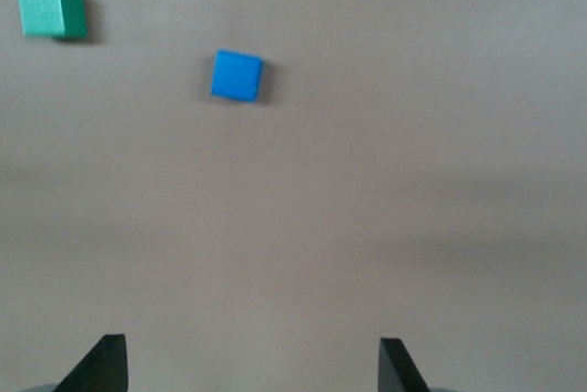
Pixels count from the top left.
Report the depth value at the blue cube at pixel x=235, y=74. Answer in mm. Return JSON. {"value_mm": 473}
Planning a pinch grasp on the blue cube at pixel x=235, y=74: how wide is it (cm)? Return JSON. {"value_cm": 5.2}
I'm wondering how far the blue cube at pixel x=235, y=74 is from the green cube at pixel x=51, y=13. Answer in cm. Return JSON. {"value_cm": 21.0}
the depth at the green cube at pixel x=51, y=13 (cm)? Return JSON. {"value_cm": 46.3}
